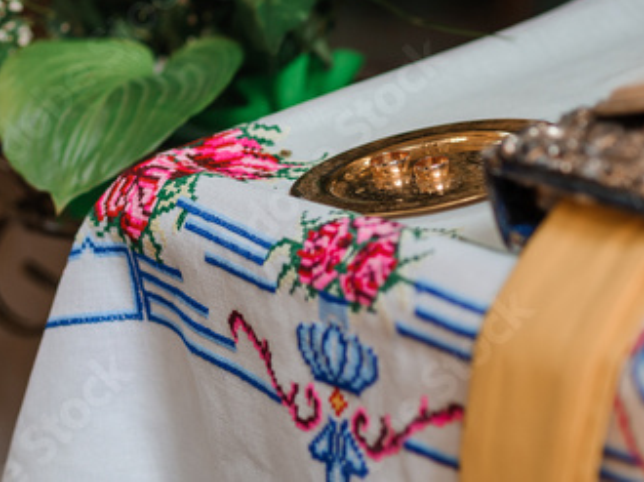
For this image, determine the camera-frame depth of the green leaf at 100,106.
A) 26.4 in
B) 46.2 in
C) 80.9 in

B

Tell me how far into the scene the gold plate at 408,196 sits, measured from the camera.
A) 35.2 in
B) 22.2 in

A

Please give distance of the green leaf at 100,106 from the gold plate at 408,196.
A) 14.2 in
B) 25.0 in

A

